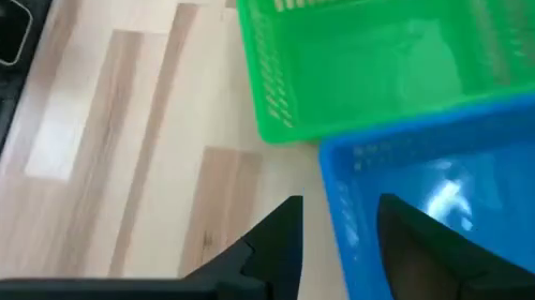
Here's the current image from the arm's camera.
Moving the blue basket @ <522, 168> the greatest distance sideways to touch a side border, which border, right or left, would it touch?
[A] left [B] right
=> [A] left
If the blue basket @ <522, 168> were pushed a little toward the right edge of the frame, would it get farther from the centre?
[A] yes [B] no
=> [A] yes
